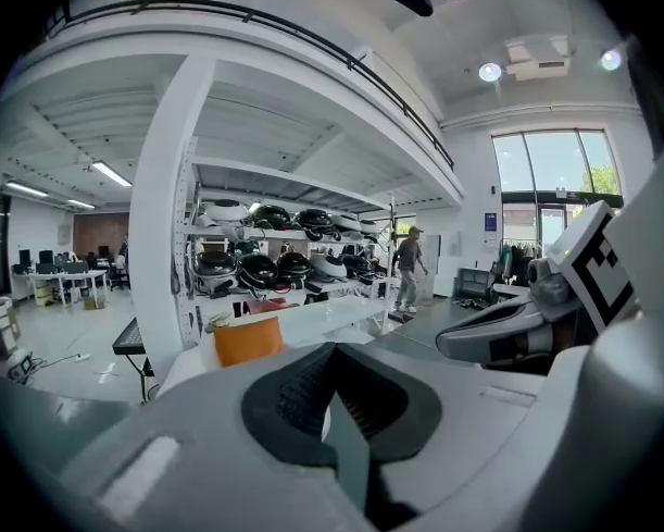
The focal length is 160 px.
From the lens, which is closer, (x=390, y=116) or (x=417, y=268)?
(x=390, y=116)

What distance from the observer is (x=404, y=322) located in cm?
233.1

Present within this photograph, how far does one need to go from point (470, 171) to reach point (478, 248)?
1944mm

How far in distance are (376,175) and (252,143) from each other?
232.0 cm

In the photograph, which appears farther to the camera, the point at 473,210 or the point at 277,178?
the point at 473,210

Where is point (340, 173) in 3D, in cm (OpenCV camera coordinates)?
(17.3, -183.5, 299.3)

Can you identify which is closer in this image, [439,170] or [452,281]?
[439,170]

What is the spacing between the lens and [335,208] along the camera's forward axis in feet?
6.504

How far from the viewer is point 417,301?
372.1cm

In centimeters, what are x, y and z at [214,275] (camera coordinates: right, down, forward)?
(-71.2, 6.1, 87.2)

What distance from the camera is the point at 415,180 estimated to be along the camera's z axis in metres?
2.758

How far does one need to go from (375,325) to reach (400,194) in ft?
11.724

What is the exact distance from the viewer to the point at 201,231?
76.8 cm

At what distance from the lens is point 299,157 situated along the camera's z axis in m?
2.358

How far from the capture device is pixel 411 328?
6.906ft

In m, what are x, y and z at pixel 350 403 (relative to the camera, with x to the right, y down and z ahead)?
(0.012, 0.088, 0.088)

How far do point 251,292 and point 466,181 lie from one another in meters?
5.011

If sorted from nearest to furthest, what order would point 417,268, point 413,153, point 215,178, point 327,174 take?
point 215,178
point 413,153
point 327,174
point 417,268

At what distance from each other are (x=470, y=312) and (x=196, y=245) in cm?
389.2

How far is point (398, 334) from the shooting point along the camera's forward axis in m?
1.931

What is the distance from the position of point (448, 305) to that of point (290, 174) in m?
3.538

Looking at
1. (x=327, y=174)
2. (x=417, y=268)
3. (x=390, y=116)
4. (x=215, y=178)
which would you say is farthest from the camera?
(x=417, y=268)

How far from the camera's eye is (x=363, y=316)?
5.543 ft
